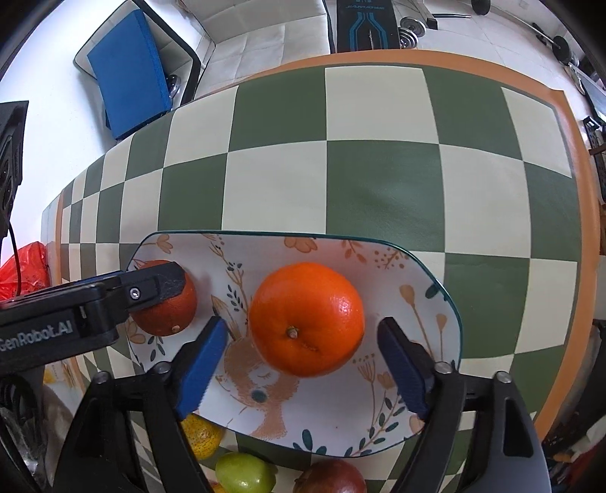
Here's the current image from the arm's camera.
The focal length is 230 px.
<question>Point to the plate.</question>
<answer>(420, 269)</answer>
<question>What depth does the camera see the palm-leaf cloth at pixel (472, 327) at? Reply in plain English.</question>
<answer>I can't see the palm-leaf cloth here.</answer>
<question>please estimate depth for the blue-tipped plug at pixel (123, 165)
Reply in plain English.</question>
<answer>There isn't a blue-tipped plug in this view.</answer>
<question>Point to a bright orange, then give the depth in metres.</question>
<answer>(306, 319), 0.100m</answer>
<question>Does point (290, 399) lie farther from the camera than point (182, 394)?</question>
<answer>yes</answer>
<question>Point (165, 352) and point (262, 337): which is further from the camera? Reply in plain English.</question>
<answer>Out of point (165, 352) and point (262, 337), the one further from the camera is point (165, 352).</answer>
